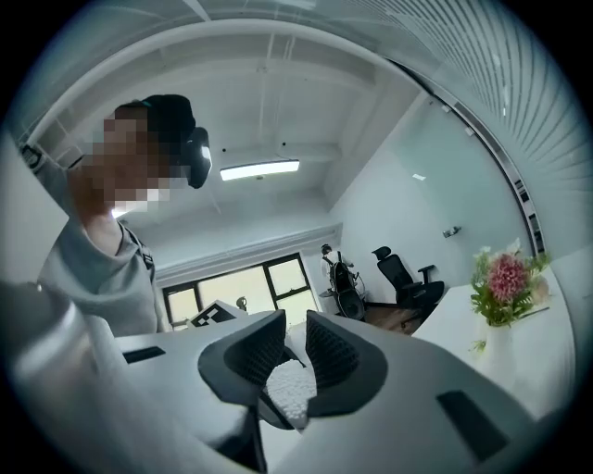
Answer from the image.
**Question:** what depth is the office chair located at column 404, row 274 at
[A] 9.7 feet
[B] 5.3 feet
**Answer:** [B] 5.3 feet

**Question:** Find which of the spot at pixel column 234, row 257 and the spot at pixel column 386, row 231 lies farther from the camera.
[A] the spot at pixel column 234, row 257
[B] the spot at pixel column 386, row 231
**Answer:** [A] the spot at pixel column 234, row 257

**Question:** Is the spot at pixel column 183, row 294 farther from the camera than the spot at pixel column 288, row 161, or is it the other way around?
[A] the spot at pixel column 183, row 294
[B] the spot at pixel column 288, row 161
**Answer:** [A] the spot at pixel column 183, row 294

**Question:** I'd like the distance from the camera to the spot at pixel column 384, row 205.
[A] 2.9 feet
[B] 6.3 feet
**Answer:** [B] 6.3 feet

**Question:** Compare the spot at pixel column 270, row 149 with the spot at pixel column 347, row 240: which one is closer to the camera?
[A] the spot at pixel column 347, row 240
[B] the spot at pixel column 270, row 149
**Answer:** [B] the spot at pixel column 270, row 149

